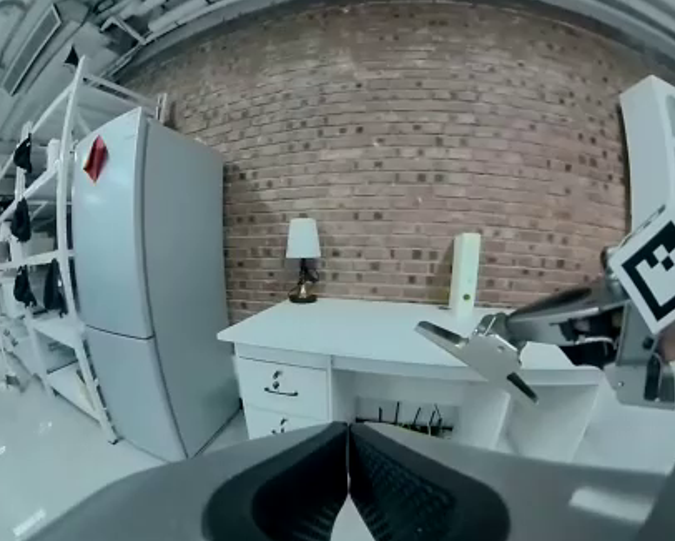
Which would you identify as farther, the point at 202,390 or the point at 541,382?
the point at 202,390

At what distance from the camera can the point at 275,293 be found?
131.6 centimetres

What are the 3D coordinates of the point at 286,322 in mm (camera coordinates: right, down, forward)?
(-179, 179, 858)

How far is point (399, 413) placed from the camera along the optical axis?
3.664 feet

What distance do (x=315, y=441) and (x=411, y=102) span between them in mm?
1378

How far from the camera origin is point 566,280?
97.4 cm

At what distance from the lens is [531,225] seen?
100.2 cm

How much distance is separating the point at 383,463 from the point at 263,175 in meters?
1.391

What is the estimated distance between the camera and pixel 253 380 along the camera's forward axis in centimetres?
74.9

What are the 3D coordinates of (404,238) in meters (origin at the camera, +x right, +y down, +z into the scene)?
(0.311, -0.150, 1.144)

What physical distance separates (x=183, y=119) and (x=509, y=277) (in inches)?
81.29

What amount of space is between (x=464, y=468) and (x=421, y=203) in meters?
1.172

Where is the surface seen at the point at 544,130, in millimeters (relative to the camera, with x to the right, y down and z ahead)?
(987, -715, 943)

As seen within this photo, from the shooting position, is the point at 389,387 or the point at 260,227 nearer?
the point at 389,387

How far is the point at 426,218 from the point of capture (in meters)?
1.114

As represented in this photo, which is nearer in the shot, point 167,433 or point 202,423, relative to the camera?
point 167,433

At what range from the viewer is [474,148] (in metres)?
1.037

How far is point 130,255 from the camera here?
30.26 inches

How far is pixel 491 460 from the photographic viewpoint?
59 mm

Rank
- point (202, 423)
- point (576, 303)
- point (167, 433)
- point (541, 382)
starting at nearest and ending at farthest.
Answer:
point (576, 303) → point (541, 382) → point (167, 433) → point (202, 423)

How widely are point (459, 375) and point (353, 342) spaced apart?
0.298 m

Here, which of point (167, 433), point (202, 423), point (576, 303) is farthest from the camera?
point (202, 423)

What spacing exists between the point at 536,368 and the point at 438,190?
850mm
